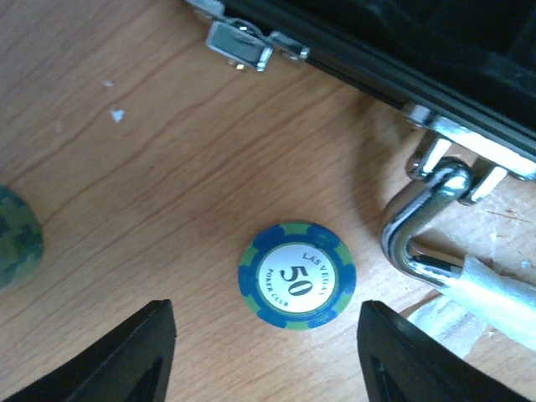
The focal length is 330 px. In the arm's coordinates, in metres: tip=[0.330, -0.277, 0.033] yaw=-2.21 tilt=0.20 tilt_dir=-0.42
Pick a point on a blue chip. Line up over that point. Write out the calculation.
Blue chip: at (296, 271)
Going straight down, the gripper lands at: (269, 290)
Offset right in the image ≈ 0.009 m
Offset up in the image ≈ 0.008 m
Image right, in the arm's axes = (cos(yaw), sin(yaw)) = (cos(-2.21), sin(-2.21)) = (-0.597, -0.803)
Image up, in the arm's axes = (-sin(yaw), cos(yaw)) = (0.803, -0.597)
Move = offset right · image right + offset up · image up = 0.009 · (-0.597, -0.803) + 0.008 · (0.803, -0.597) = (0.001, -0.012) m
New position = tip + move = (0.330, -0.277) + (0.001, -0.012) = (0.331, -0.289) m
Length of the move = √(0.001² + (-0.012)²) = 0.012 m
Lined up before moving (within 0.02 m)? 0.012 < 0.02, so yes
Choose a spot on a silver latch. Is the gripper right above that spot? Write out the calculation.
Silver latch: at (235, 38)
Going straight down, the gripper lands at: (269, 290)
Offset right in the image ≈ -0.006 m
Offset up in the image ≈ 0.074 m
Image right, in the arm's axes = (cos(yaw), sin(yaw)) = (cos(-2.21), sin(-2.21)) = (-0.597, -0.803)
Image up, in the arm's axes = (-sin(yaw), cos(yaw)) = (0.803, -0.597)
Move = offset right · image right + offset up · image up = -0.006 · (-0.597, -0.803) + 0.074 · (0.803, -0.597) = (0.063, -0.039) m
New position = tip + move = (0.330, -0.277) + (0.063, -0.039) = (0.393, -0.316) m
Length of the move = √(0.063² + (-0.039)²) = 0.074 m
Lined up (within 0.02 m)? 0.074 ≥ 0.02, so no
